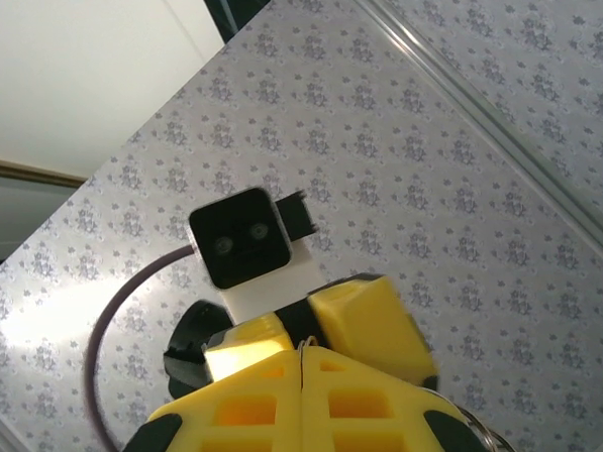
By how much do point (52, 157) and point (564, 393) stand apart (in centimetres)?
269.2

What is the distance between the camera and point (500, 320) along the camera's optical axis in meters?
0.70

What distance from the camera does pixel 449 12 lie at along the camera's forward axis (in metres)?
0.58

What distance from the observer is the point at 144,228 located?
2.353 ft

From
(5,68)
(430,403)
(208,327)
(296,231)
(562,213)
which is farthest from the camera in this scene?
(5,68)

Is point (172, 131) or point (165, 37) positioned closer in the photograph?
point (172, 131)

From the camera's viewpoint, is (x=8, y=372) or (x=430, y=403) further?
(x=8, y=372)

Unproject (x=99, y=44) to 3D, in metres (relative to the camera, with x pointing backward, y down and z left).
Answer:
(-2.003, -0.943, 1.050)

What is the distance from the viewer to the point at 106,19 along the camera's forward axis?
1.92 metres

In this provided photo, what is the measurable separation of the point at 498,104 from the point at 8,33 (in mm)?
1926

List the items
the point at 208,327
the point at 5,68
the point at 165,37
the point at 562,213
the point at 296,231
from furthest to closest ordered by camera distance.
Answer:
1. the point at 165,37
2. the point at 5,68
3. the point at 562,213
4. the point at 208,327
5. the point at 296,231

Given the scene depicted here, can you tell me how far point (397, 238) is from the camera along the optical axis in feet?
2.32

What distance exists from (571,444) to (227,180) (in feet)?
2.50

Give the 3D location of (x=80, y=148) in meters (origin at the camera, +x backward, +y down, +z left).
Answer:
(-2.511, -0.501, 1.434)

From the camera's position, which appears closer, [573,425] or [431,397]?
[431,397]

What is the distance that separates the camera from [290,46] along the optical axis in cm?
71.6

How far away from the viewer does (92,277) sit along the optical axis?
2.354 ft

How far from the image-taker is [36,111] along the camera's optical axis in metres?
2.02

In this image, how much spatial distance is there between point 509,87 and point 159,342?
2.385ft

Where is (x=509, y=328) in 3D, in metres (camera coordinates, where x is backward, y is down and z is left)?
(-0.699, 0.181, -0.368)

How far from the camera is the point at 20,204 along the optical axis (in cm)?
244.0

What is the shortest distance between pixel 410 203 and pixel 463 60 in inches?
9.86

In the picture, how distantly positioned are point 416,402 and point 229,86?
727mm
